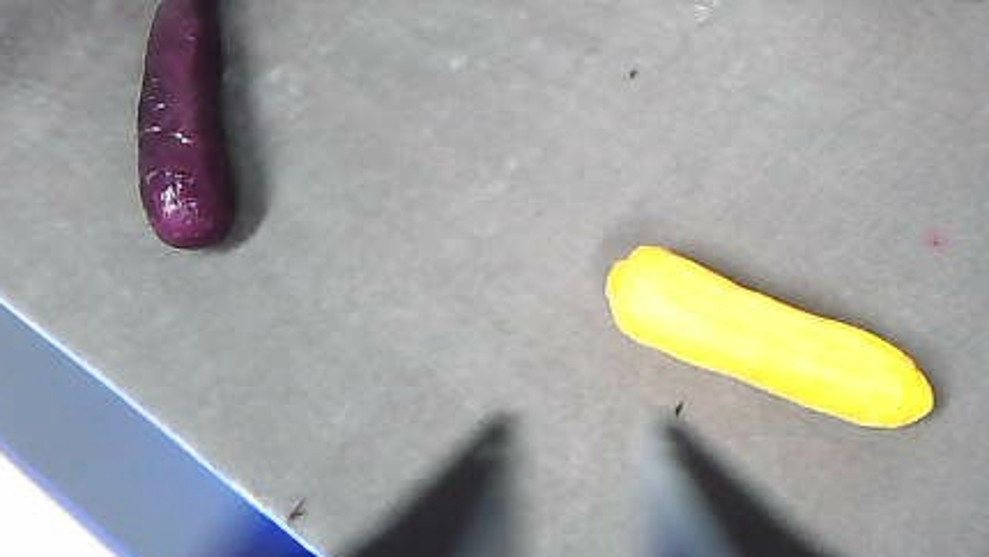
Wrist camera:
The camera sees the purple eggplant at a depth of 18in.
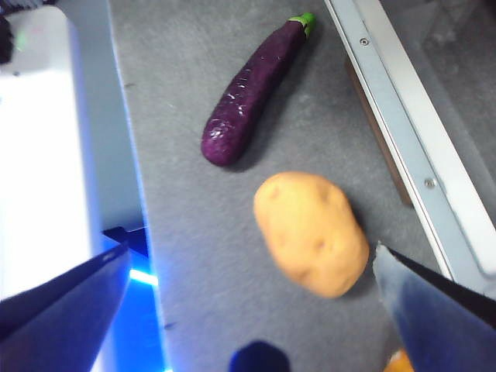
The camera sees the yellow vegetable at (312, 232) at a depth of 9in.
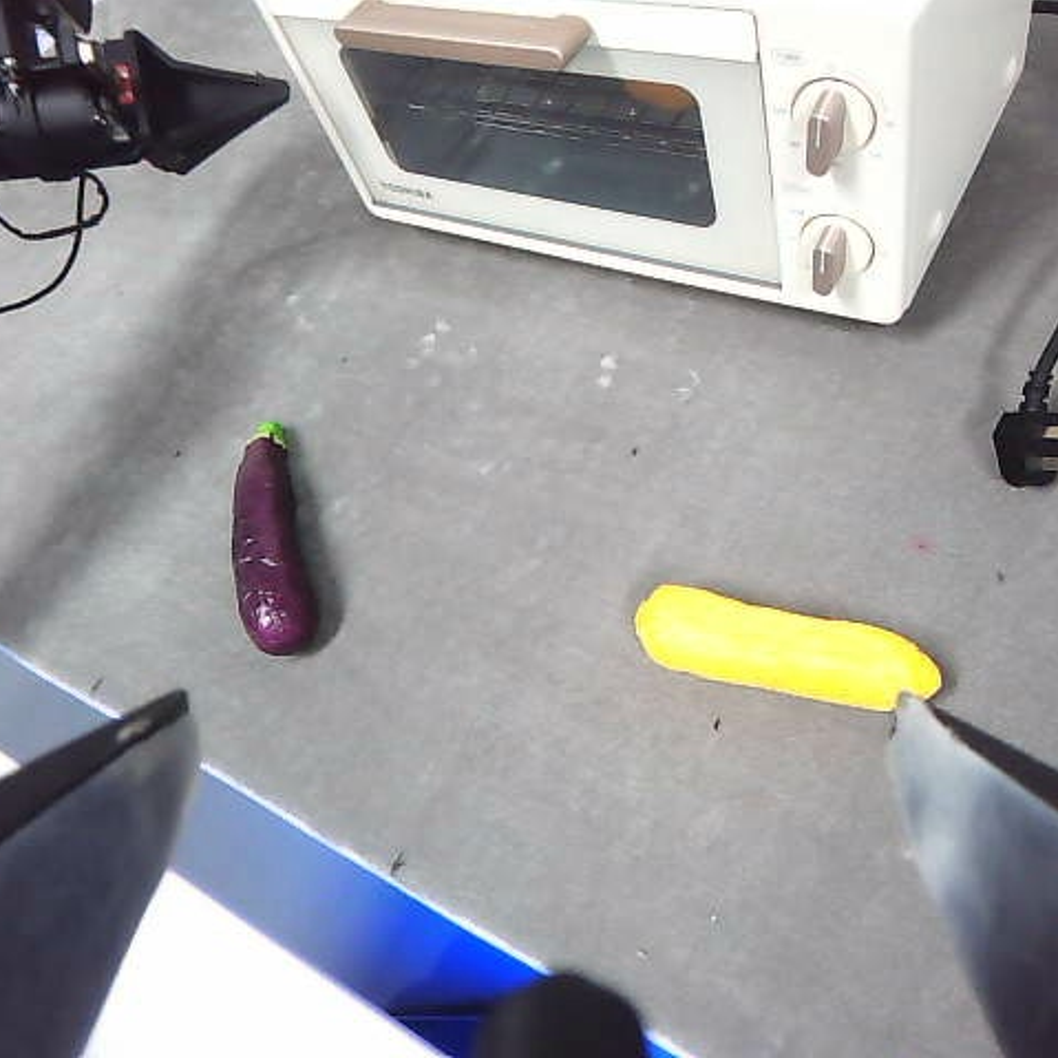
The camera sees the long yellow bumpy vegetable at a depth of 18in.
